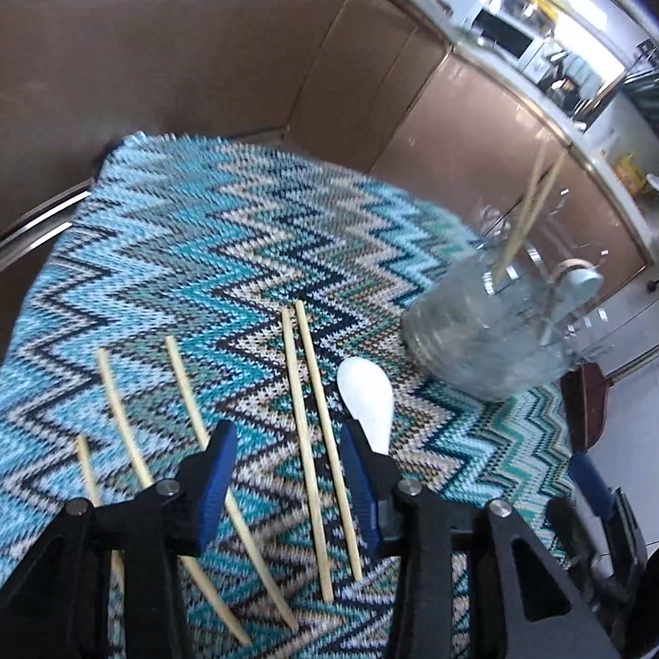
the pale wooden chopstick at 238,521 vs the white spoon at 364,385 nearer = pale wooden chopstick
spatial distance the white spoon at 364,385 to the pale wooden chopstick at 238,521 (cm) = 12
